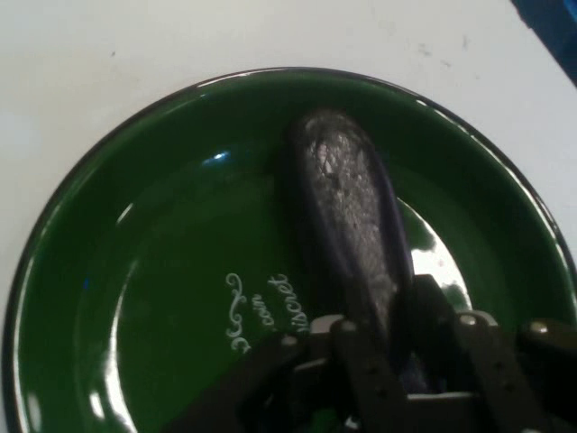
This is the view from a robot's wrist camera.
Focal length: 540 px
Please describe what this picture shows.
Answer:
A dark, elongated object resembling an eggplant lies in a round green dish on a white surface, with a black robotic gripper reaching over it.
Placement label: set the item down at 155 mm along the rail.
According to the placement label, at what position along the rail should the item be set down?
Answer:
155 mm
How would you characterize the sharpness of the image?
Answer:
Somewhat soft and grainy
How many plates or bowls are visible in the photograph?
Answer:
One
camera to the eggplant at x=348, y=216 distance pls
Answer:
Somewhere near 196 millimetres.
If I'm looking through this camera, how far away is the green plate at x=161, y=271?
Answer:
233 millimetres from the camera.
